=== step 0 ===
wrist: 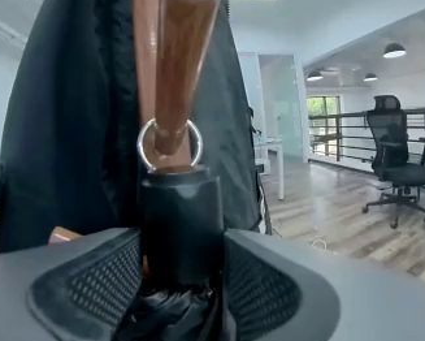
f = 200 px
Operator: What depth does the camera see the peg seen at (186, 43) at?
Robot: 55mm.
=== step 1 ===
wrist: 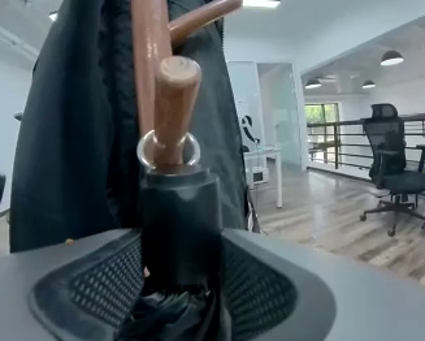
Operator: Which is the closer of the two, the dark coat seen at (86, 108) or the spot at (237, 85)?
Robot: The dark coat seen at (86, 108).
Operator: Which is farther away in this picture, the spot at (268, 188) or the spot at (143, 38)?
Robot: The spot at (268, 188).
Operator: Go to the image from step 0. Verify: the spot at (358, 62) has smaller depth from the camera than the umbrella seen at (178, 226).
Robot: No.
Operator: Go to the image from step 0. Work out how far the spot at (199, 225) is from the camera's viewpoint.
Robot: 95mm.
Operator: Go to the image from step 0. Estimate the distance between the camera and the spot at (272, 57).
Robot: 3559mm.
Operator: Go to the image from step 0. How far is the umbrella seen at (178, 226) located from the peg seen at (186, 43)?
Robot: 78mm.
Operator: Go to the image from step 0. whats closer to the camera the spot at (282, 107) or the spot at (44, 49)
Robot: The spot at (44, 49).
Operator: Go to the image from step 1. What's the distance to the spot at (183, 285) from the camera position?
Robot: 104mm.
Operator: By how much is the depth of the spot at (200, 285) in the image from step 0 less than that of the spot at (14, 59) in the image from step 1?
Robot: 2041mm.
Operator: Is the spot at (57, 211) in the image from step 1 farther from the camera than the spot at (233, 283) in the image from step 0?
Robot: Yes.
